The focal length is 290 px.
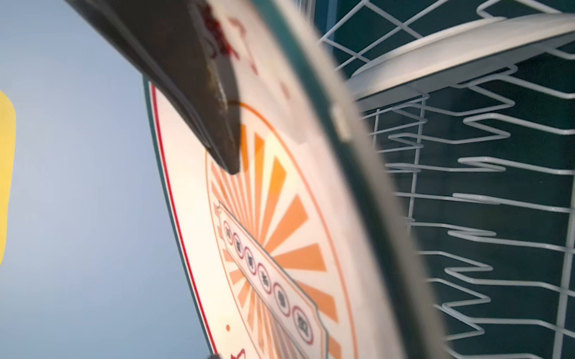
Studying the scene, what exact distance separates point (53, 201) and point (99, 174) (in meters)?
0.069

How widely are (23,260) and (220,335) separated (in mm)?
435

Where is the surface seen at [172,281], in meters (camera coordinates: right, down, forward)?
(-0.199, 0.167, 0.510)

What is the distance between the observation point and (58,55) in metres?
0.456

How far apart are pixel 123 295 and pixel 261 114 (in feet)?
1.686

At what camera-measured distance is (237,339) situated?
163 mm

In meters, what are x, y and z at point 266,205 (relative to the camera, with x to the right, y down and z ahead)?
(-0.007, 0.009, 0.102)

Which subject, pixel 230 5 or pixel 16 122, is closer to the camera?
pixel 230 5

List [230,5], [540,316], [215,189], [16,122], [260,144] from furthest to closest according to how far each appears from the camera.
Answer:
[16,122], [540,316], [215,189], [260,144], [230,5]

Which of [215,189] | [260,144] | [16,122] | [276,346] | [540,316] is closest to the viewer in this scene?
[260,144]

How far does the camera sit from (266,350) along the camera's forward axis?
138 mm

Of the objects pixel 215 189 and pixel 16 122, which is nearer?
pixel 215 189

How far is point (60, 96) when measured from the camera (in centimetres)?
45.6

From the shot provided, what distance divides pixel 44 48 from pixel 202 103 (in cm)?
50.6

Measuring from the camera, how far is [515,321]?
221 millimetres

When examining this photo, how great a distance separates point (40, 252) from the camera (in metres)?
0.444

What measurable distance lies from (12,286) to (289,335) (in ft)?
1.699

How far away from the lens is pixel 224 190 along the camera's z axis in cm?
14.3

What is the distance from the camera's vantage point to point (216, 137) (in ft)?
0.330

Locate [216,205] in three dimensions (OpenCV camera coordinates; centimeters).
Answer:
(-3.9, 1.4, 16.1)

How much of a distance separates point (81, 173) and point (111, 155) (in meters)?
0.047

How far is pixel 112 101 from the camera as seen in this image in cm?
47.9

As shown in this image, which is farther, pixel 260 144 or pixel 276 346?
pixel 276 346
